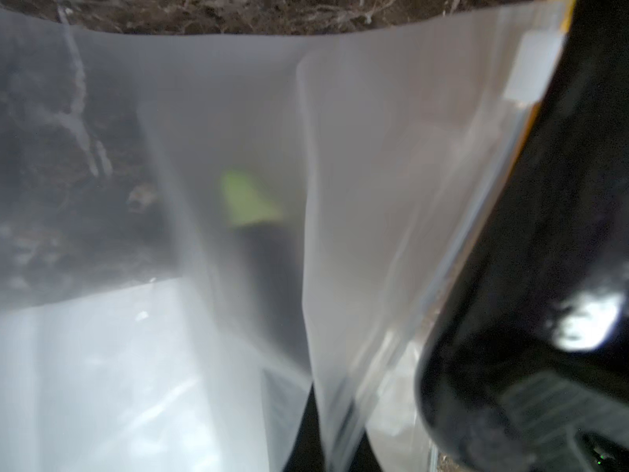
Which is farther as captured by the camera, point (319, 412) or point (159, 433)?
point (159, 433)

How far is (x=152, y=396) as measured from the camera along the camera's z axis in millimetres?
153

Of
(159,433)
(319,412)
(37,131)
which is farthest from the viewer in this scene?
(159,433)

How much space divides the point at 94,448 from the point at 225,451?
2.67 inches

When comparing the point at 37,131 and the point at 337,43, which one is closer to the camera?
the point at 37,131

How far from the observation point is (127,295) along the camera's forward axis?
0.14 metres

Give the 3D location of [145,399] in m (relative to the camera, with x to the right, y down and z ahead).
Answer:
(-0.092, 0.084, 0.152)

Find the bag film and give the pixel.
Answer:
[364, 205]

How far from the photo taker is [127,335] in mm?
146

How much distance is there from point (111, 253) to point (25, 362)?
0.195ft

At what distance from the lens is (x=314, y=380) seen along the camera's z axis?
91 mm

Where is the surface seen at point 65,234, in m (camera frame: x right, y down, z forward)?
(-0.119, -0.001, 0.133)

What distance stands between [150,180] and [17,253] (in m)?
0.06

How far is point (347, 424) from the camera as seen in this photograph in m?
0.07

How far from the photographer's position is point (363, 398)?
0.17 meters

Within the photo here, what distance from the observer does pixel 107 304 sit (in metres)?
0.14

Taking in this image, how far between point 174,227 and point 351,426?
125mm

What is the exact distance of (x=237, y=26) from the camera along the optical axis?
0.478 feet
